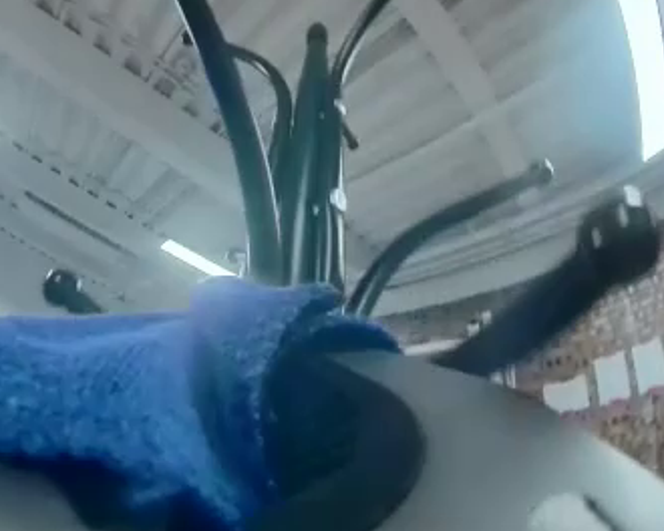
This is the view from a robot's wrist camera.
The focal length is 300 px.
**Question:** Looking at this photo, would you say the pole seen at (306, 165) is nearer to the camera than pixel (399, 91)? (Y/N)
**Answer:** Y

**Question:** What's the depth of pixel (147, 63) in this frame?
**Answer:** roughly 1.37 m

**Question:** Which one is closer to the lens, pixel (200, 3) or pixel (379, 208), in this image?
**Answer:** pixel (200, 3)

**Question:** Find the distance between the pole seen at (306, 165) and pixel (35, 79).
**Answer:** roughly 2.84 m

